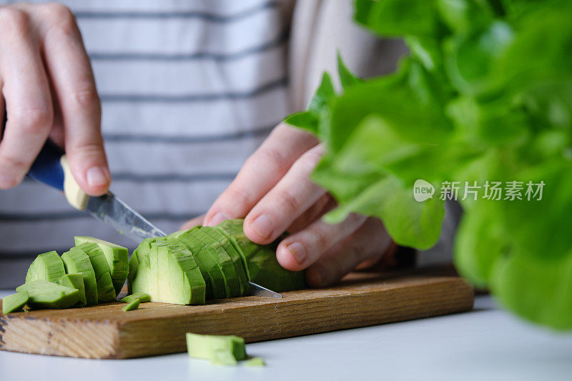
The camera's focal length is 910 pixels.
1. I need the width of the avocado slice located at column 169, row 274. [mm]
about 32mm
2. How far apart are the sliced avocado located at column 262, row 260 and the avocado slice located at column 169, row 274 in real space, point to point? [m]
about 0.061m
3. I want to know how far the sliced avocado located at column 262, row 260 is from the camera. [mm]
about 498mm
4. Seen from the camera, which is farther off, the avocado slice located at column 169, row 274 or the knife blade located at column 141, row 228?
the knife blade
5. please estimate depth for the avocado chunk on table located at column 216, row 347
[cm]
about 39.8cm
